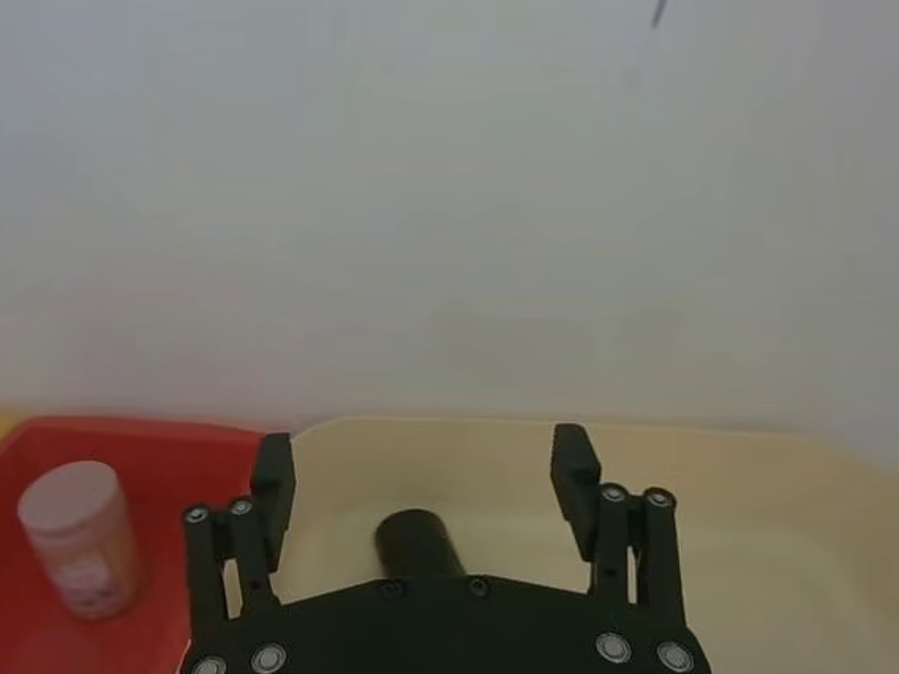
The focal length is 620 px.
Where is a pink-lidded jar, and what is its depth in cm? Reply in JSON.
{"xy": [73, 512], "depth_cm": 32.7}
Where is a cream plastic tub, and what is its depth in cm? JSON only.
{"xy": [790, 527], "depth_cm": 39.6}
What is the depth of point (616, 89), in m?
0.312
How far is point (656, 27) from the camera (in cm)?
29.6
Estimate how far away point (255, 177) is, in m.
0.354
